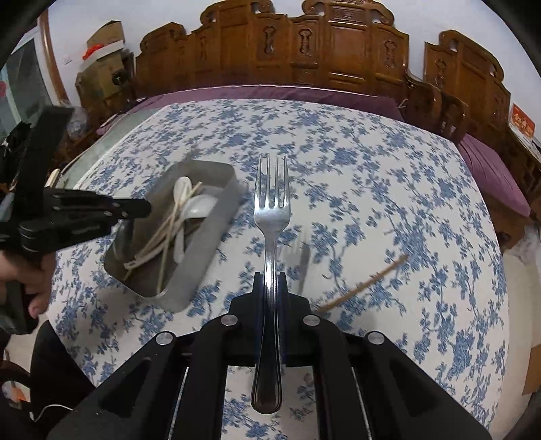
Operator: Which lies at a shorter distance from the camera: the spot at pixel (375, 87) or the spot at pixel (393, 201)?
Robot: The spot at pixel (393, 201).
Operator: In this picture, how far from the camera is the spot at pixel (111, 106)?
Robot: 1153 millimeters.
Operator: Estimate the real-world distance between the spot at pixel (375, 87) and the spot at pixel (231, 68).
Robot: 901 millimeters.
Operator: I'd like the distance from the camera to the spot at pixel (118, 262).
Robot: 228 millimeters.
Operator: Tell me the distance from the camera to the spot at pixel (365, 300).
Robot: 211 millimeters.
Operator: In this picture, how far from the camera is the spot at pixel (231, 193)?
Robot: 273 millimeters.
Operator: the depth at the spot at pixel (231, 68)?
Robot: 1054 millimeters.
